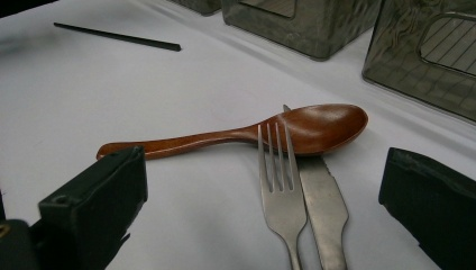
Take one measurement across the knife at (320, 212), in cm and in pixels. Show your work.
Real size: about 2.0 cm
Endpoints: (308, 216), (344, 206)
Apparent size = sqrt((344 - 308)^2 + (216 - 206)^2) = 37 px
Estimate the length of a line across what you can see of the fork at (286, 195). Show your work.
Real size: about 2.3 cm
Endpoints: (263, 200), (302, 193)
Apparent size = sqrt((302 - 263)^2 + (200 - 193)^2) = 40 px
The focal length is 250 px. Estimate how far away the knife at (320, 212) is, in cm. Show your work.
Distance = focal length * real size / apparent size = 250 * 2.0 / 37 = 13.5 cm
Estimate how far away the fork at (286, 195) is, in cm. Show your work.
Distance = focal length * real size / apparent size = 250 * 2.3 / 40 = 14.4 cm
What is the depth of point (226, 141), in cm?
16.5
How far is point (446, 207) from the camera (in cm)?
6.2
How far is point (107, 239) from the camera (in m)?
0.065
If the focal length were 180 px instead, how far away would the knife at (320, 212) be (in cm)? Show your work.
Distance = focal length * real size / apparent size = 180 * 2.0 / 37 = 9.7 cm
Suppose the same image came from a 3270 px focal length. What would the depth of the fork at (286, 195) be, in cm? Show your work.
Distance = focal length * real size / apparent size = 3270 * 2.3 / 40 = 188.0 cm
